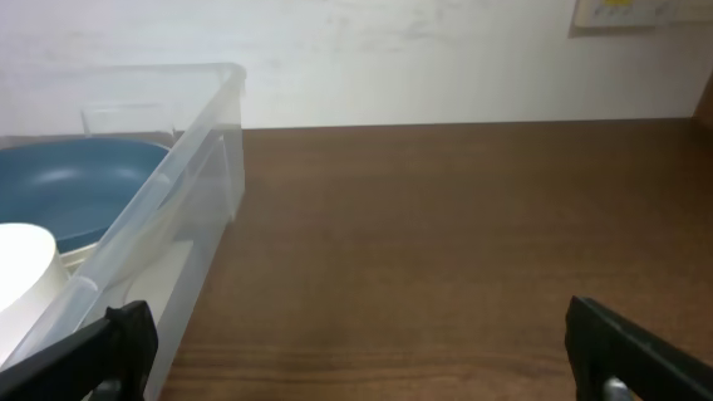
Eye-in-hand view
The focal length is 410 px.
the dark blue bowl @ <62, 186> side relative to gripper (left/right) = left
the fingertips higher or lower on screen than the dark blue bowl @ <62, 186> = lower
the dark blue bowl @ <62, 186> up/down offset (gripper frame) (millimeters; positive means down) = 110
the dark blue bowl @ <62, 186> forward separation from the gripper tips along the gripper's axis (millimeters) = 291
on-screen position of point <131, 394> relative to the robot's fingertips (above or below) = below
